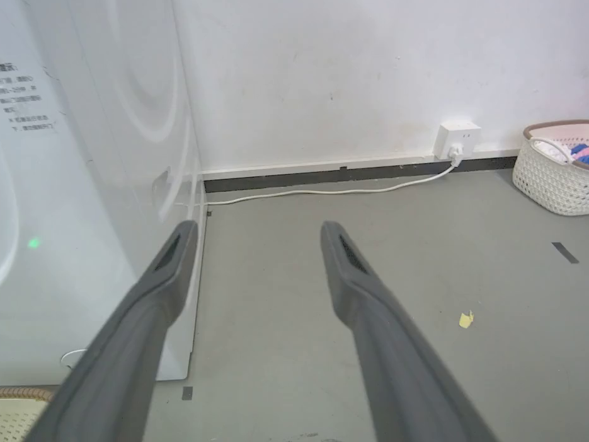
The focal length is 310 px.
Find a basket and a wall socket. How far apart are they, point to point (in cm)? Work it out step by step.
Basket: pixel (578, 188), depth: about 67.0 cm
Wall socket: pixel (461, 132), depth: about 79.0 cm
Gap across the image: about 25.5 cm
Depth gap = 79.0 - 67.0 = 12.0 cm
Straight-line distance = sqrt(gap across the image^2 + depth gap^2) = sqrt(25.5^2 + 12.0^2) = 28.2 cm
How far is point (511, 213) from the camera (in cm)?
75.3
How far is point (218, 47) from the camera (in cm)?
67.0
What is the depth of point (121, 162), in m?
0.295
